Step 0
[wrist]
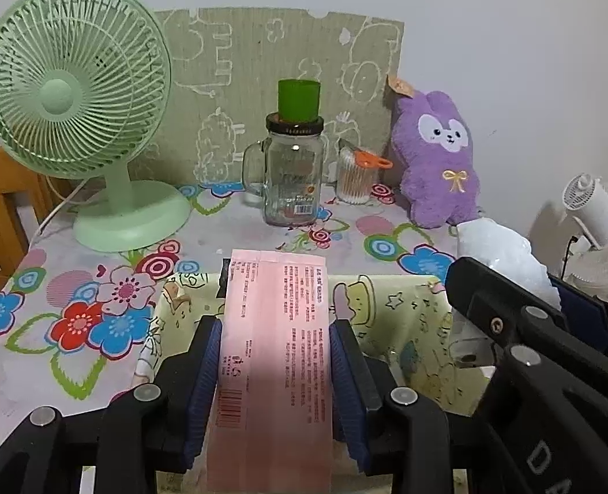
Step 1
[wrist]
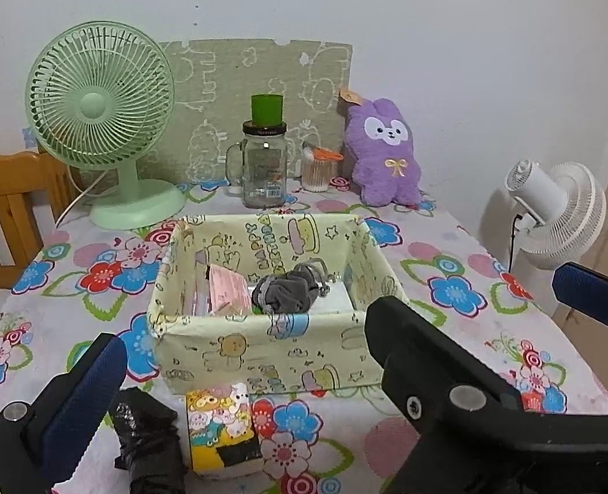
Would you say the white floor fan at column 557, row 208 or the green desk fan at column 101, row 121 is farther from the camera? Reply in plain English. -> I'd go with the white floor fan.
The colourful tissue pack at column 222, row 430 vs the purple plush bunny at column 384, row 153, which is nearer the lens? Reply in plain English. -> I'd say the colourful tissue pack.
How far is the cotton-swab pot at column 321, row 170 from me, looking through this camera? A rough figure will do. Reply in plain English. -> Close to 0.65 meters.
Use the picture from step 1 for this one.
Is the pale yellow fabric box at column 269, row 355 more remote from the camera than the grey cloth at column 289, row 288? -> no
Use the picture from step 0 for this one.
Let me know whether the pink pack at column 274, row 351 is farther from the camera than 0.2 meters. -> no
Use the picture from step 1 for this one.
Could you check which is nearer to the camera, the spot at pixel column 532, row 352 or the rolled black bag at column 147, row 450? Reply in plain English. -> Going with the rolled black bag at column 147, row 450.
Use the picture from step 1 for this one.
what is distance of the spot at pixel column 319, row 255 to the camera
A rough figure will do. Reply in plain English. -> The spot at pixel column 319, row 255 sits about 0.38 meters away.
